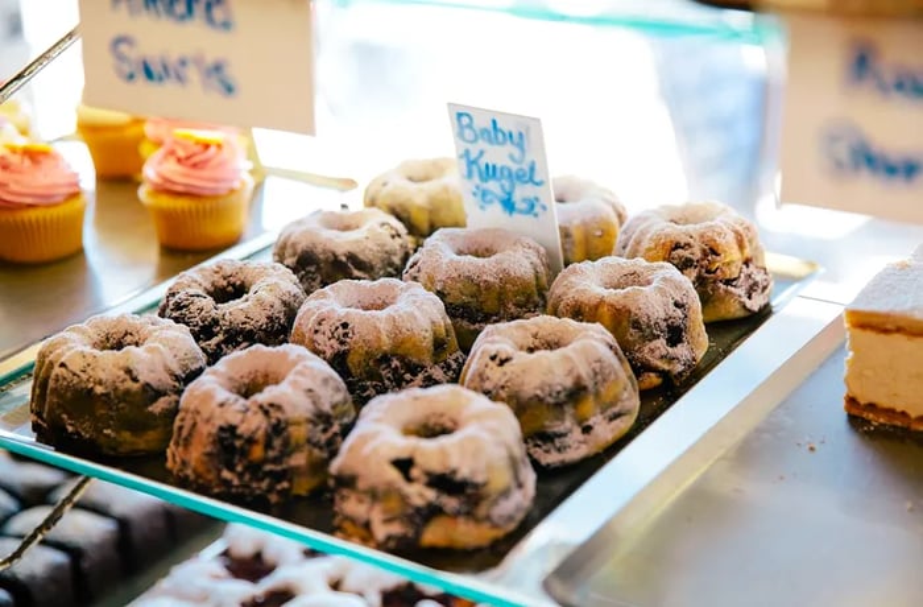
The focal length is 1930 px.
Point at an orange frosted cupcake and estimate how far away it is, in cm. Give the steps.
Pixel: (197, 190)
Opposite edges: (197, 131), (198, 250)
Size in pixels = √((198 - 197)² + (250 - 131)²) = 119 px
Real size ≈ 7.4 cm
Distance from the camera = focal length × real size / size in pixels = 1930 × 7.4 / 119 = 120.0 cm
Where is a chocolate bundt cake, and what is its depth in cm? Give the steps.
Pixel: (433, 470)
Opposite edges: (335, 483), (528, 459)
Size in pixels = √((528 - 335)² + (483 - 459)²) = 194 px
Real size ≈ 8.6 cm
Distance from the camera = focal length × real size / size in pixels = 1930 × 8.6 / 194 = 85.6 cm
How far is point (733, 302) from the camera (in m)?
1.031
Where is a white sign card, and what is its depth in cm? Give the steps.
Pixel: (506, 176)
Opposite edges: (467, 106), (557, 272)
Size in pixels = √((557 - 467)² + (272 - 106)²) = 189 px
Real size ≈ 10.0 cm
Distance from the camera = focal length × real size / size in pixels = 1930 × 10.0 / 189 = 102.1 cm
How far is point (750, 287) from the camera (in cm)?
104.1
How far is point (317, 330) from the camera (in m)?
0.960
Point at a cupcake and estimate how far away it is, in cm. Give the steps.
Pixel: (170, 127)
Opposite edges: (144, 129), (255, 147)
Size in pixels = √((255 - 144)² + (147 - 129)²) = 112 px
Real size ≈ 7.4 cm
Distance from the camera = focal length × real size / size in pixels = 1930 × 7.4 / 112 = 127.5 cm
